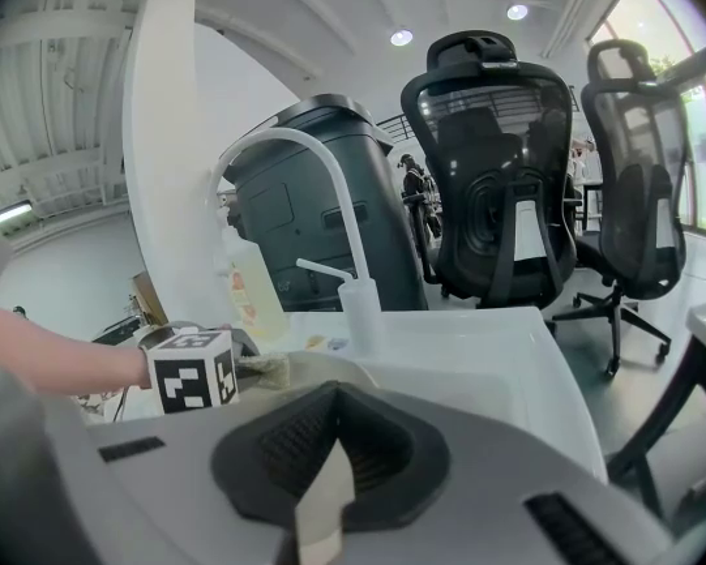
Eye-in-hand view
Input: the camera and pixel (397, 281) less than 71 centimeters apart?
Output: yes
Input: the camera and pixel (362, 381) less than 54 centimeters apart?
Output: yes
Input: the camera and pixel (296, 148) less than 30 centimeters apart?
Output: no
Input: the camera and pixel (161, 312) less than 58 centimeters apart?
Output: no
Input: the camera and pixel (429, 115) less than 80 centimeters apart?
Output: yes
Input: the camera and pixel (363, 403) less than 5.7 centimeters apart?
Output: no
